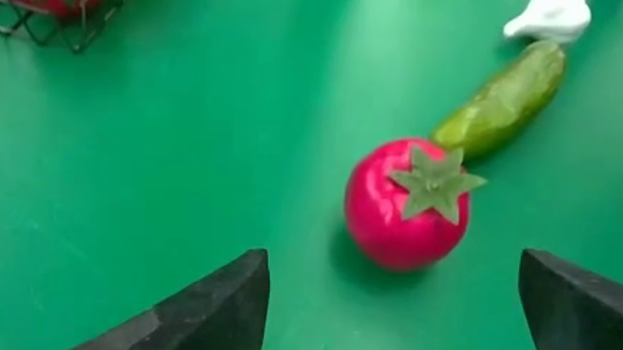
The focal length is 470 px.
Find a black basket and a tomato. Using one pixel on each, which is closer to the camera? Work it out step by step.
Black basket: at (25, 0), depth ≈ 32.1 cm
Tomato: at (410, 185), depth ≈ 23.0 cm
Compare the depths: 23.0 < 32.1
Closer: tomato
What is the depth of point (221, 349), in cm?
7.7
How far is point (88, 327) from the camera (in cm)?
22.4
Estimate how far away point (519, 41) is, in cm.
43.2
